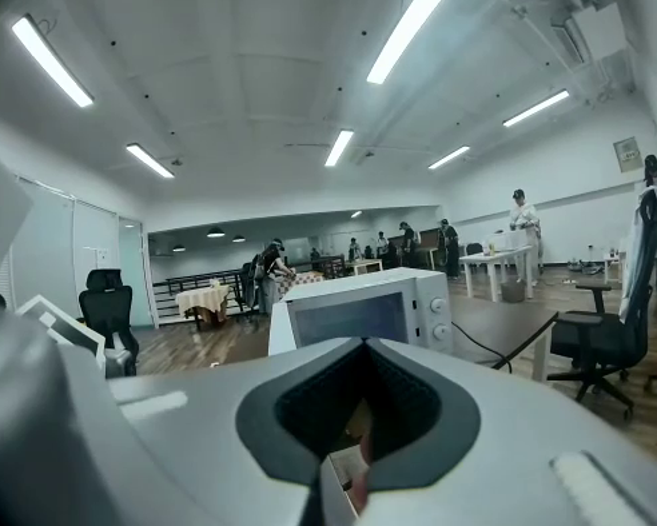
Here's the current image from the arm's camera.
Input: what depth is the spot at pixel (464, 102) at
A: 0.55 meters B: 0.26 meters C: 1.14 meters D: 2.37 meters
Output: D: 2.37 meters
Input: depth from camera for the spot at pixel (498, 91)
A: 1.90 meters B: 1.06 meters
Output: A: 1.90 meters
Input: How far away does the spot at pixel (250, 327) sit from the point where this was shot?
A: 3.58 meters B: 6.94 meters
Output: A: 3.58 meters
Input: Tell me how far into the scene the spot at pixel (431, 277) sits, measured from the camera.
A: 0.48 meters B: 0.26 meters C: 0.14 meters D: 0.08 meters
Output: A: 0.48 meters
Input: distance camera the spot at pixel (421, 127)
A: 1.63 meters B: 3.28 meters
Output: B: 3.28 meters
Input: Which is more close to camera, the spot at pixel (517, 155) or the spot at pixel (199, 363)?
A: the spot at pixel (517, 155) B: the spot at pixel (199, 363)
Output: B: the spot at pixel (199, 363)
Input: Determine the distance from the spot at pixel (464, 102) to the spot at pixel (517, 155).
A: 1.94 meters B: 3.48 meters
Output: A: 1.94 meters
